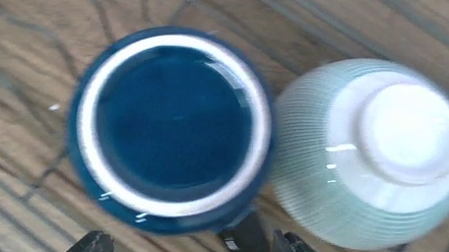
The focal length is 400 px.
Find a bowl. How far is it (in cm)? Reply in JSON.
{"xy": [370, 169], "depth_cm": 18.3}
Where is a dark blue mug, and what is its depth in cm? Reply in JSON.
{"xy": [172, 132], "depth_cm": 15.0}
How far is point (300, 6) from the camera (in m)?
0.282
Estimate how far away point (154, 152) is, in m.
0.147
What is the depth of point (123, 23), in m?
0.268
